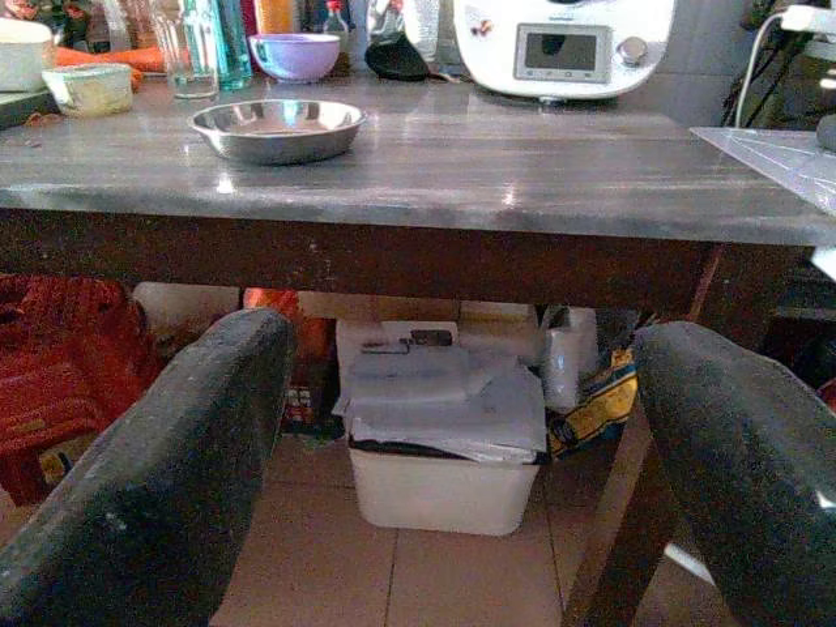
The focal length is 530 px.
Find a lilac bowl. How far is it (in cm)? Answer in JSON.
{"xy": [303, 58], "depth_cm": 78.1}
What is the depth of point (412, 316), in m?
0.984
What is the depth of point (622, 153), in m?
0.510
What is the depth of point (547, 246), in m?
0.421
